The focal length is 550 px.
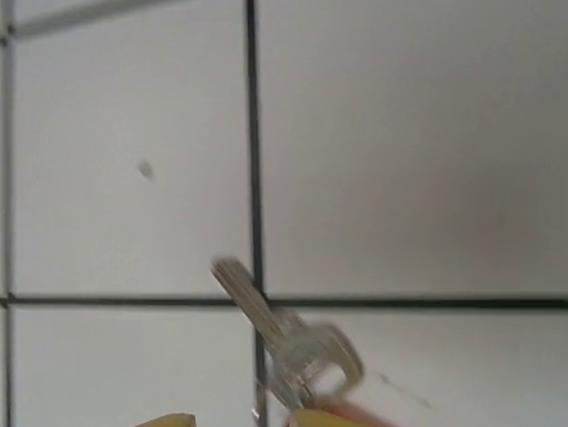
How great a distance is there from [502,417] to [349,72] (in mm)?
97

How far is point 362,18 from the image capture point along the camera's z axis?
0.511 feet

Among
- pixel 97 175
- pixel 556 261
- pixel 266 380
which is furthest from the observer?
pixel 97 175

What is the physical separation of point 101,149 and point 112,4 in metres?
0.05

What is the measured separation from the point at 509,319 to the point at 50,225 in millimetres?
148

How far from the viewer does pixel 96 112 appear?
0.604 ft

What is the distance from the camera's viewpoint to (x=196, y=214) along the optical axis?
168mm

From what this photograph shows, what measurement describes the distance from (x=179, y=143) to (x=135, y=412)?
8.8cm

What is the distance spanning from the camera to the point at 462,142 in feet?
0.47

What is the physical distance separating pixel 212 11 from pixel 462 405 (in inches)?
5.26

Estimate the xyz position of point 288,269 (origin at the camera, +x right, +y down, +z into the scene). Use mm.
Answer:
(1, 16, 157)

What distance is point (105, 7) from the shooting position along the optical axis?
186 millimetres

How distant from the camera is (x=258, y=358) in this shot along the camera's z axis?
15.8 centimetres

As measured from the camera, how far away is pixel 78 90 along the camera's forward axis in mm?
187

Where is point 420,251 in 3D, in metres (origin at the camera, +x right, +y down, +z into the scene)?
(0.035, 0.010, 0.146)

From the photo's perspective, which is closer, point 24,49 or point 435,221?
point 435,221

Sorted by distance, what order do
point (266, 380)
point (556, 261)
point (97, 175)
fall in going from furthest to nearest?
point (97, 175), point (266, 380), point (556, 261)

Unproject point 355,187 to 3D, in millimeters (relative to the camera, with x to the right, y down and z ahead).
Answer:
(19, -7, 153)

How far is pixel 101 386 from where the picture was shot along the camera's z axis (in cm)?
17.5

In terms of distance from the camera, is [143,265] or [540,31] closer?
[540,31]

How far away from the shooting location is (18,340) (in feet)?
0.62

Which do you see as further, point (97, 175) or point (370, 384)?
point (97, 175)

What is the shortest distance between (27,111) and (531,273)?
172 mm
